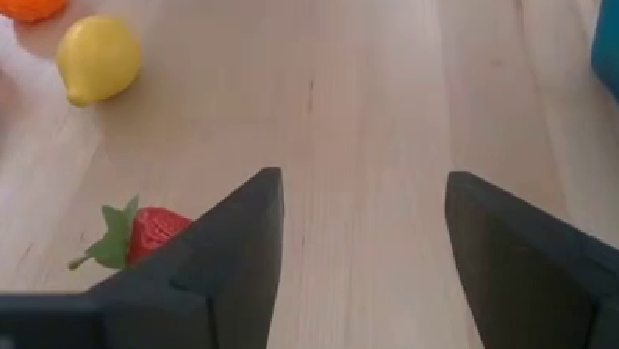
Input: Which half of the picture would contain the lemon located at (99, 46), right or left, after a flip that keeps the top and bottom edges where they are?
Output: right
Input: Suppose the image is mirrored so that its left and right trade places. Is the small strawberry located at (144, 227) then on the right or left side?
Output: right
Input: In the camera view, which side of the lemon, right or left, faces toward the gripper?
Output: right
